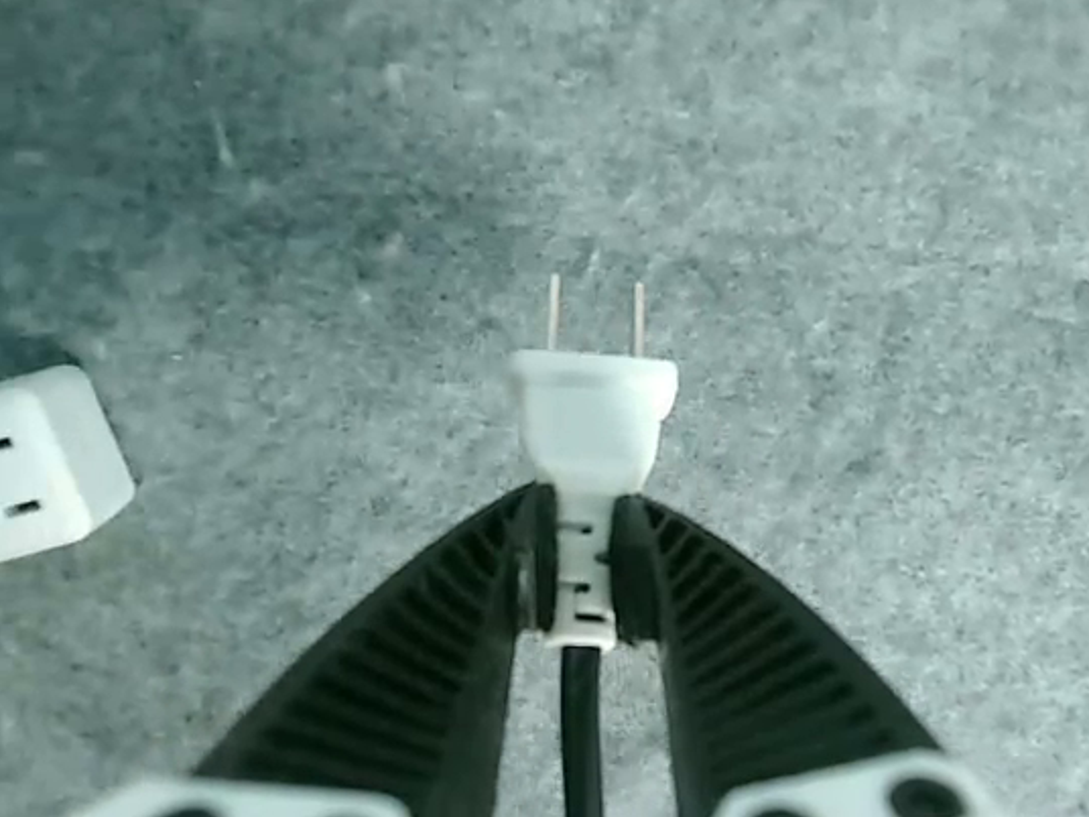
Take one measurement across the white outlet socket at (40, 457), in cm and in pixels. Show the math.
Real size ≈ 3.1 cm
Endpoints: (19, 377), (64, 546)
Apparent size = sqrt((64 - 19)^2 + (546 - 377)^2) = 175 px
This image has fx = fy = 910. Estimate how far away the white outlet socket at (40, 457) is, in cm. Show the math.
Depth = focal length * real size / apparent size = 910 * 3.1 / 175 = 16.1 cm
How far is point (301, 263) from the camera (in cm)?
17.5
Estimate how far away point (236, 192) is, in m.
0.173
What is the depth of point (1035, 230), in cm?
18.8
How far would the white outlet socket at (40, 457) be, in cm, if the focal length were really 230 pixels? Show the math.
Depth = focal length * real size / apparent size = 230 * 3.1 / 175 = 4.1 cm
